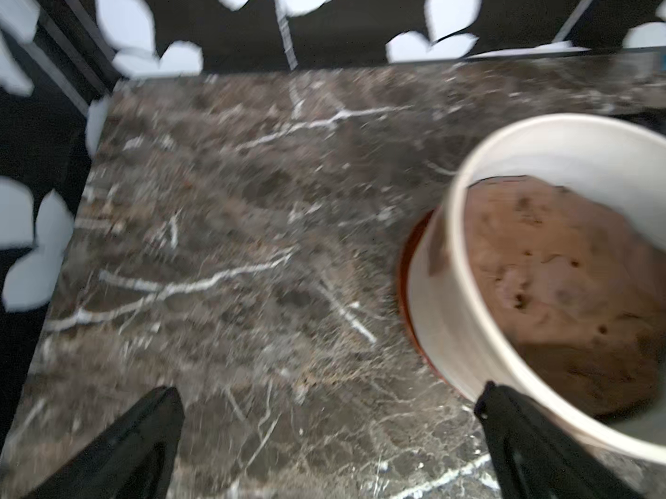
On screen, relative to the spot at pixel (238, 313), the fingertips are lower.
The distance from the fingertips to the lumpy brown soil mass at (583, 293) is 24 centimetres.
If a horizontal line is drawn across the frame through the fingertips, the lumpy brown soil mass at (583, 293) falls above it.
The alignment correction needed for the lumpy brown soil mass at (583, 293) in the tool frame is 19 centimetres right and 7 centimetres down.
